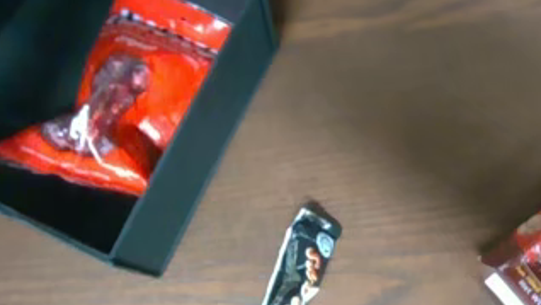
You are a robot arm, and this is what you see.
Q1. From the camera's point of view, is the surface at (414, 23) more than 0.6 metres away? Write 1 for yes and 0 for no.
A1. 0

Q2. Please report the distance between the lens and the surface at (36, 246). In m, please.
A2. Around 0.379 metres.

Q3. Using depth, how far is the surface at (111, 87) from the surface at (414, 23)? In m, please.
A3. approx 0.214 metres

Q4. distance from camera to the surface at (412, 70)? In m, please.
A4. I'd estimate 0.387 metres.

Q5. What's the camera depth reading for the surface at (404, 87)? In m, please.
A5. Its depth is about 0.384 metres.

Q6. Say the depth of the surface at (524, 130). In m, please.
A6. That's 0.365 metres.

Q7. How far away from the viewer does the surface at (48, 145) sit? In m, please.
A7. 0.345 metres.

